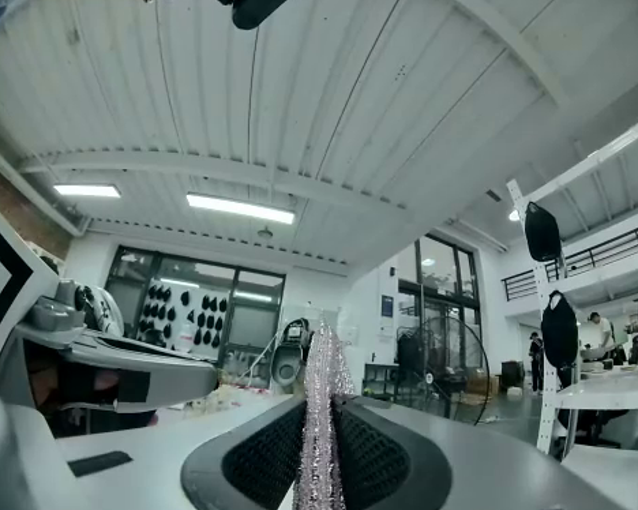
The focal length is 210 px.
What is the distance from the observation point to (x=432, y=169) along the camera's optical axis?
72.58 inches

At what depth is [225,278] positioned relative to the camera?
3.694 m

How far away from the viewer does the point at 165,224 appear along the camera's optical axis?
3221 mm

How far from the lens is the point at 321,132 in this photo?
170.0 centimetres

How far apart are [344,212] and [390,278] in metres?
2.369

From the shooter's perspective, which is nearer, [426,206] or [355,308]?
[426,206]

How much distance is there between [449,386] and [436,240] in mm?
5733

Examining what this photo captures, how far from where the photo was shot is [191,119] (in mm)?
1563

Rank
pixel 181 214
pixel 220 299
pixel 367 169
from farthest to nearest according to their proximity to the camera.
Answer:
1. pixel 220 299
2. pixel 181 214
3. pixel 367 169

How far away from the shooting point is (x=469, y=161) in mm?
1632

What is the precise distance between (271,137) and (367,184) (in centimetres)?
106.8

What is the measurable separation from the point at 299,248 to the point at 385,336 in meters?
2.383

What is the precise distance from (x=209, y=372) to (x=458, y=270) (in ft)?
22.606

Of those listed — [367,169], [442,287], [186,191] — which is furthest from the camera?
[442,287]

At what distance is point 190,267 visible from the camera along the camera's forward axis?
361.6cm

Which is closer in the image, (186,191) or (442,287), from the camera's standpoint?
(186,191)

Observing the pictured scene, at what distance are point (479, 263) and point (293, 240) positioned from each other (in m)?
5.911

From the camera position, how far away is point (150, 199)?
8.557ft

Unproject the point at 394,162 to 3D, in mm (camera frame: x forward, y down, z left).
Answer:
(1880, -900, -712)

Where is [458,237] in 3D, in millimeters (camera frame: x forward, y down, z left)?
(5547, -643, -4181)

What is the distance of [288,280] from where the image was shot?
3723mm

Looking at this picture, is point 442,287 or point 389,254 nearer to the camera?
point 389,254

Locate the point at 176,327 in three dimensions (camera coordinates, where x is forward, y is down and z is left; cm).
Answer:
(306.1, 120.2, 254.9)
